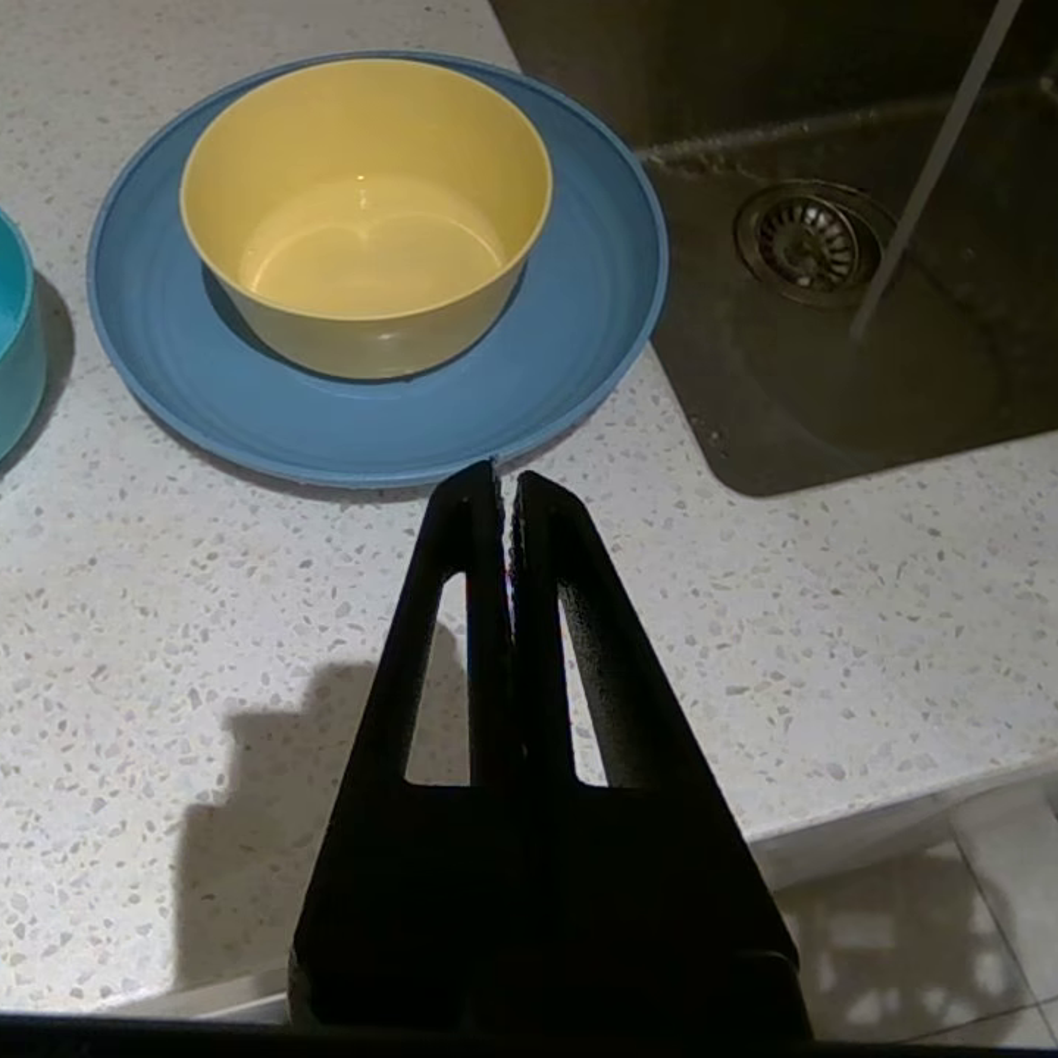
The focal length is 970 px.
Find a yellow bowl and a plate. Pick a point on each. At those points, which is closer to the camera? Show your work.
Yellow bowl: at (365, 188), depth ≈ 37.9 cm
Plate: at (319, 431), depth ≈ 33.4 cm
Comparison: 33.4 < 37.9
Answer: plate
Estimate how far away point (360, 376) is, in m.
0.34
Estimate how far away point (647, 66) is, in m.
0.65
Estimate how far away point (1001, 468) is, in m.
0.33
